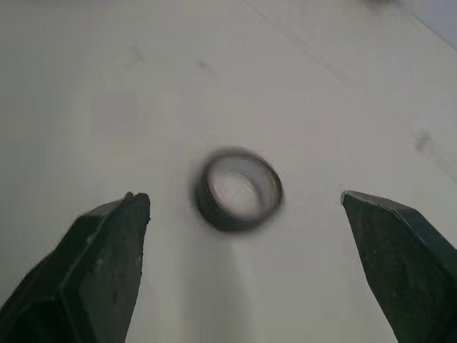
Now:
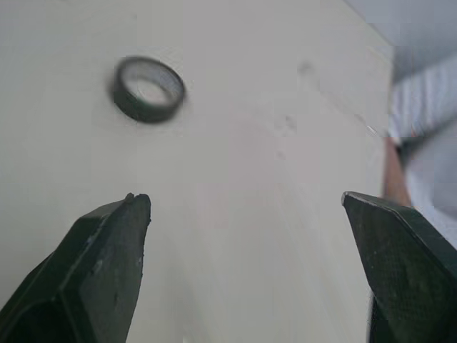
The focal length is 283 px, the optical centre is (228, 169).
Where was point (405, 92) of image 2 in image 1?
out of view
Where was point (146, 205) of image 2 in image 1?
on the gripper
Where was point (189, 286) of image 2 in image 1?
out of view
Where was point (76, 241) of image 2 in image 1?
on the gripper
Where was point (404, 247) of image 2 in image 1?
on the gripper
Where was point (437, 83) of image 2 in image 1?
out of view
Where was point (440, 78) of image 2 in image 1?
out of view
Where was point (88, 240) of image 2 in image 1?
on the gripper
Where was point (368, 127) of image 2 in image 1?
out of view
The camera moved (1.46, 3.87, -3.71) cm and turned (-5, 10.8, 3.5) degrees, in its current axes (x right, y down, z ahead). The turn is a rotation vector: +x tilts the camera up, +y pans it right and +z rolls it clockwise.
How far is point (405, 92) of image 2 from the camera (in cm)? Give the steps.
Same point in image 1: out of view, so can't triangulate
Depth ≈ 54.3 cm
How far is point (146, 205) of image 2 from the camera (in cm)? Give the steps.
Same point in image 1: it moves with the camera, so can't triangulate
Depth ≈ 9.8 cm
